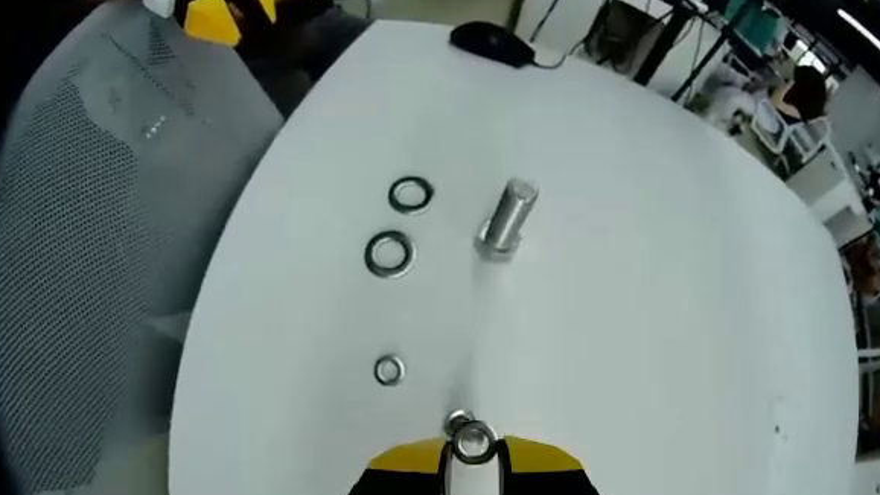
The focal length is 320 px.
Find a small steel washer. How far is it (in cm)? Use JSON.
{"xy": [402, 183], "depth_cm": 23.8}
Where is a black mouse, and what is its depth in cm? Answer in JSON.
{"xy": [480, 38], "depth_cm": 29.9}
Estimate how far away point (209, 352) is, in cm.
17.7
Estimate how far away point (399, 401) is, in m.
0.190
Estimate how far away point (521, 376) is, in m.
0.205
